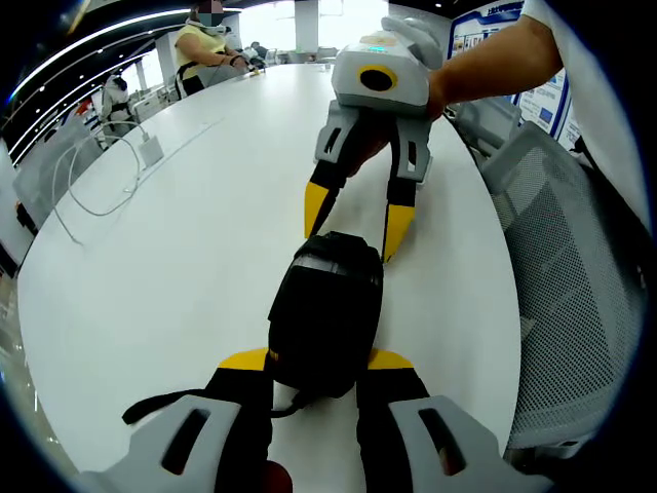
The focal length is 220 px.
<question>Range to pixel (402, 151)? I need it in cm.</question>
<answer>Approx. 16 centimetres.</answer>
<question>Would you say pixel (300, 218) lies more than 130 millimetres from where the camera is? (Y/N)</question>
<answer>Y.</answer>
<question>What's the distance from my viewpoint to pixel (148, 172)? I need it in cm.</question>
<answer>Approx. 31 centimetres.</answer>
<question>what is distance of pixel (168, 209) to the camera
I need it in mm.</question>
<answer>Approx. 240 millimetres.</answer>
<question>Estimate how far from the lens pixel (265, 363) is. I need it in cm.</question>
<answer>Approx. 9 centimetres.</answer>
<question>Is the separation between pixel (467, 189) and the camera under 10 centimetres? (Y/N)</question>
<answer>N.</answer>
